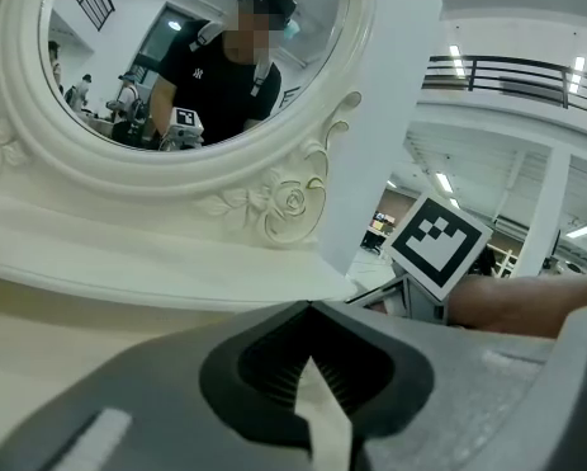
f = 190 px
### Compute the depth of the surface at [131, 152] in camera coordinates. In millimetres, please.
168 mm

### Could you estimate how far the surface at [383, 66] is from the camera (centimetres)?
32.1 cm

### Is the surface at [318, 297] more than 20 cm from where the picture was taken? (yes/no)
yes

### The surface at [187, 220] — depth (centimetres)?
24.7 cm

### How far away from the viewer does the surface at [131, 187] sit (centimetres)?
17.9 cm

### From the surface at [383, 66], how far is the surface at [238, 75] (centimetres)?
35.9 cm

